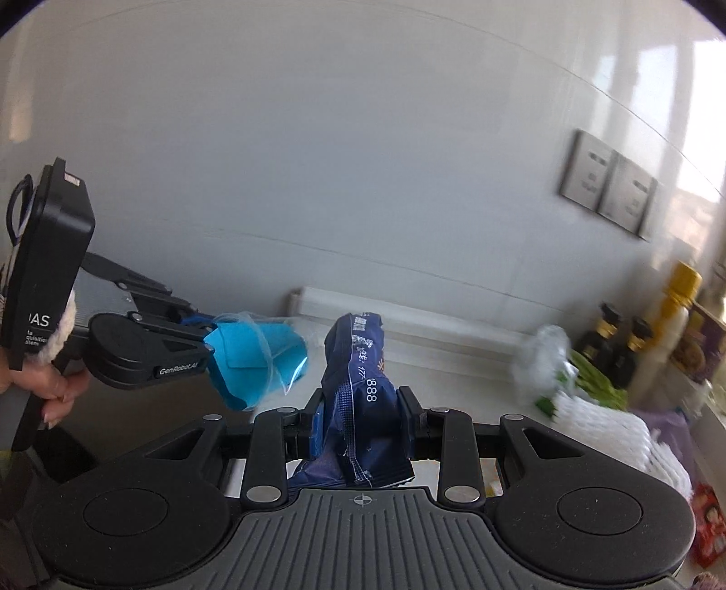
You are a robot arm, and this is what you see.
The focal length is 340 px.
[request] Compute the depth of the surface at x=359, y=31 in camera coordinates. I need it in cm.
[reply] 26
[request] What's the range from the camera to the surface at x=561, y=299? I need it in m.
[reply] 0.40
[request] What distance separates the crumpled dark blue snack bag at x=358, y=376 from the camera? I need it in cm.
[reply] 12
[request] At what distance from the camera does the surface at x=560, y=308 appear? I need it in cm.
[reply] 40
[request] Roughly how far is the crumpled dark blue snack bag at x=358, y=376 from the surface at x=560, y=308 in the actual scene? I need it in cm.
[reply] 39
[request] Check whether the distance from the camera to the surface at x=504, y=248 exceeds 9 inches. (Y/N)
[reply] Y.
